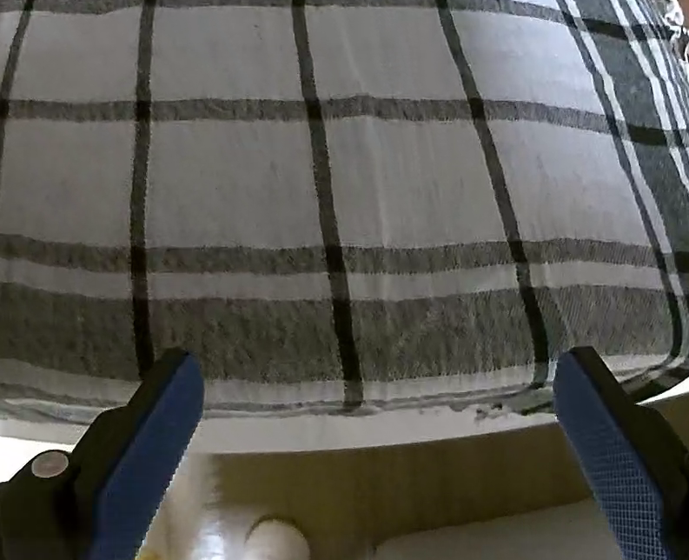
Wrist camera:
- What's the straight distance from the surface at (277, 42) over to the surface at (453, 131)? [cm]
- Roughly 7.0 centimeters.
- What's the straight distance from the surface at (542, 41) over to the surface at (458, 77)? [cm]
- Roughly 4.9 centimeters.
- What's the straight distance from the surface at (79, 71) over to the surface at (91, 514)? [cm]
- Roughly 14.6 centimeters.
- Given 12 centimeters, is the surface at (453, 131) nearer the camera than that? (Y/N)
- N
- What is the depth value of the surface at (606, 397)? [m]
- 0.088 meters from the camera.
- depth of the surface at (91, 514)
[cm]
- It's roughly 7.0 centimeters from the lens.
